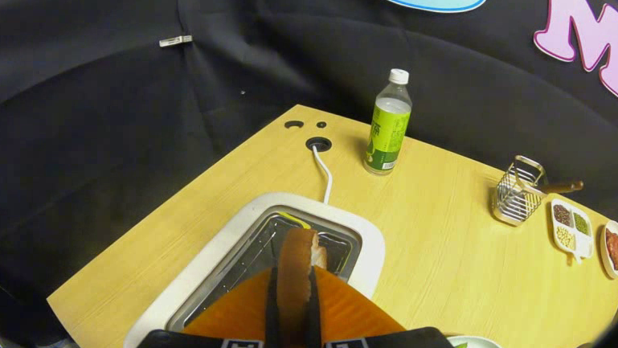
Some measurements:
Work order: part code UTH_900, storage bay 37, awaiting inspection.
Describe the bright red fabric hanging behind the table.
The fabric behind the table is black, not red.

From this vantage point, how far off is the wooden table located at [459, 255]? I need it in centimetres. Leave out the unit.
34.1

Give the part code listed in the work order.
The part code is UTH_900.

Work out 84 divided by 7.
12

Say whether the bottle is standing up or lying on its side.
standing up

Can you measure the spot at [260, 60] to the wooden table located at [459, 255]? I need it in centimetres. Leave out the unit.
70.8

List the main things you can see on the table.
bottle, wire basket, divided dish, white-rimmed appliance, plates

